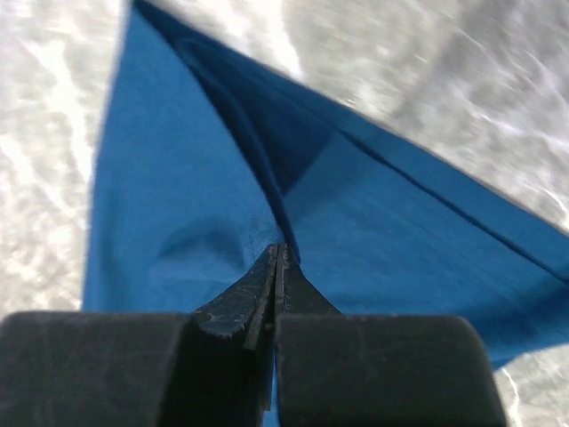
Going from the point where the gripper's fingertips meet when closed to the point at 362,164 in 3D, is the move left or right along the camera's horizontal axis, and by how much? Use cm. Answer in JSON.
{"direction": "right", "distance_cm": 4.3}

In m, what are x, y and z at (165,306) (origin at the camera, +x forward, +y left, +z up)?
(0.325, 0.118, -0.089)

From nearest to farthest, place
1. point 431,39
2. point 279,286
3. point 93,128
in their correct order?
point 279,286 < point 431,39 < point 93,128

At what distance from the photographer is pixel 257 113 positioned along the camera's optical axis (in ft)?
0.65

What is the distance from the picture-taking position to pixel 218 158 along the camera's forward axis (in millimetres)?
224

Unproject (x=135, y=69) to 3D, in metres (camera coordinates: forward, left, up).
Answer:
(0.217, 0.098, 0.089)

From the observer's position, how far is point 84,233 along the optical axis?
32.5 centimetres

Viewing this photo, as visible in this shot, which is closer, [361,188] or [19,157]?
[361,188]

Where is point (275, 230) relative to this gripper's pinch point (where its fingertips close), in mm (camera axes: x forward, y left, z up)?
(86, 6, 6)

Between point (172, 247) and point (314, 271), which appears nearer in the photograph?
point (314, 271)

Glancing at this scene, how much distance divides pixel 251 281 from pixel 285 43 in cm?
12.9

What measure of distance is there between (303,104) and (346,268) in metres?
0.11

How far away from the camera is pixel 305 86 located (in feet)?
0.60

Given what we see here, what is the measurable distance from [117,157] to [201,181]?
7.4cm

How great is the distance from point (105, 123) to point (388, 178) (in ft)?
0.66

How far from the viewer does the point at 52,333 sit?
33mm

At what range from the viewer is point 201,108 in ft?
0.69

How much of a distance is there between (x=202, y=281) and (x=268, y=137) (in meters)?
0.15

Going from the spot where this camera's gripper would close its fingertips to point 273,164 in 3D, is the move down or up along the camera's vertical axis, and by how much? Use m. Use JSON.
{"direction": "up", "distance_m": 0.047}

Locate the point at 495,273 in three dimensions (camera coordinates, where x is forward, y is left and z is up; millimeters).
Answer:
(188, -111, -34)

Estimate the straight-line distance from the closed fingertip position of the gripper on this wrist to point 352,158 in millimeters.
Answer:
72

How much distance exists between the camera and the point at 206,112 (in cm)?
21.0

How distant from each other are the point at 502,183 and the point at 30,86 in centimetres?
32.4

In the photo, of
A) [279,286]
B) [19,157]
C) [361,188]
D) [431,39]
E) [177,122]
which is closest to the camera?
[279,286]

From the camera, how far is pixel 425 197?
0.600ft

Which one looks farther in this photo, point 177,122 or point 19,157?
point 19,157

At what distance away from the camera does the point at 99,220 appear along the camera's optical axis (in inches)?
11.95
